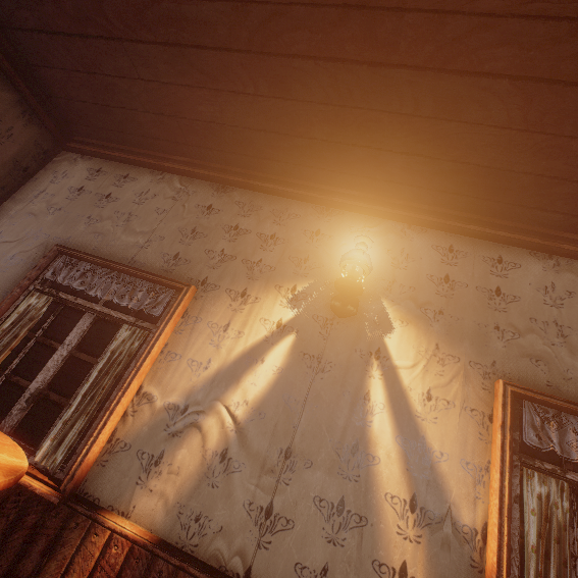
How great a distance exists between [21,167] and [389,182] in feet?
13.6

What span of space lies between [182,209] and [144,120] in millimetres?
1072

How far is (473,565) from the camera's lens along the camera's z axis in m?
1.83

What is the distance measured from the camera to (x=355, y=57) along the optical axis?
2.22 meters

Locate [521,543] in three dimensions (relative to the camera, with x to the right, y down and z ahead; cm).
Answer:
(405, 441, 578)

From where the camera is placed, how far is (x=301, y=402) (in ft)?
7.70

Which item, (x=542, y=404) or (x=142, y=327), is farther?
(x=142, y=327)

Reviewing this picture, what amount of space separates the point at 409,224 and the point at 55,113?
4.27 meters

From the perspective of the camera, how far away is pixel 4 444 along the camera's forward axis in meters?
2.04

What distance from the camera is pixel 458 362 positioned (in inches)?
94.0

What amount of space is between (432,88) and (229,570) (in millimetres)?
3294

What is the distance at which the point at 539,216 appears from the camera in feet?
8.97

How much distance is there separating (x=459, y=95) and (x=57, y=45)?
3.63m

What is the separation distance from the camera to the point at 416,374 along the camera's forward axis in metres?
2.37

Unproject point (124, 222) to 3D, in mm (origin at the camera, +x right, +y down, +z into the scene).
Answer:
(-1707, -698, 3406)

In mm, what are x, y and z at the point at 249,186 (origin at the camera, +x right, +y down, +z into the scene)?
(-421, -1104, 3442)

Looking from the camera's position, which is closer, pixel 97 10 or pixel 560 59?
pixel 560 59

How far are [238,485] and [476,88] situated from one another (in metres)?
3.03

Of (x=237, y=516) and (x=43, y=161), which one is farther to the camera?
(x=43, y=161)

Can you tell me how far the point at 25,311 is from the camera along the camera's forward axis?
2888 millimetres

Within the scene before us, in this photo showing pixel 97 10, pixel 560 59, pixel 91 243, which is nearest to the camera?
pixel 560 59

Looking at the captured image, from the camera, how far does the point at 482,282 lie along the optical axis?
2.69m

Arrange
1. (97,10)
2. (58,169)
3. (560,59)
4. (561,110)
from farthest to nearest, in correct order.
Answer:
(58,169) > (97,10) > (561,110) > (560,59)
